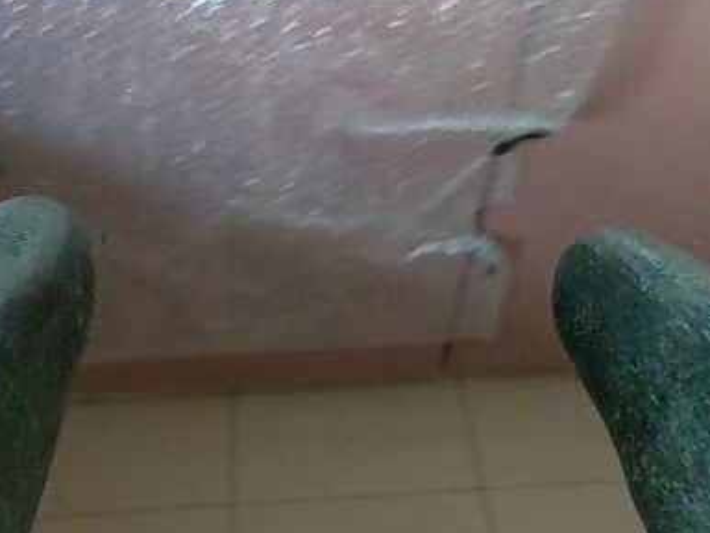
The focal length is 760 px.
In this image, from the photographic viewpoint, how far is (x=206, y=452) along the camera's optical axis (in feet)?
2.96

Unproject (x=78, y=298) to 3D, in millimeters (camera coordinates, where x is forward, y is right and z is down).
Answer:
(91, -35, 4)

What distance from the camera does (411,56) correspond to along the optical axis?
46.1cm

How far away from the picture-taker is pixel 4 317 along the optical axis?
0.07 meters

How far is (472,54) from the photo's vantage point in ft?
1.53

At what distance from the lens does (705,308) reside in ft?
0.26

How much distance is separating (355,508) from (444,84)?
56.6 cm

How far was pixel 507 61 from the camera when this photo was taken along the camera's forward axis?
47.4 centimetres

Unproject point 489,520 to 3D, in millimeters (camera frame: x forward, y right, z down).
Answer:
(883, 150, 288)

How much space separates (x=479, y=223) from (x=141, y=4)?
1.192ft

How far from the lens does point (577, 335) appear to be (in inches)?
3.97

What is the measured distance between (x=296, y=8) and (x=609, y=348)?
37.7 cm

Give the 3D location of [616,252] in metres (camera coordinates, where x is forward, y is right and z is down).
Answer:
(0.097, 0.033, -0.002)

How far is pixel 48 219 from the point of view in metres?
0.09

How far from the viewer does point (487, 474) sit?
90.7cm

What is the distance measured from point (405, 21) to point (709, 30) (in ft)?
0.84

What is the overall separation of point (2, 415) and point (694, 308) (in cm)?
7.0
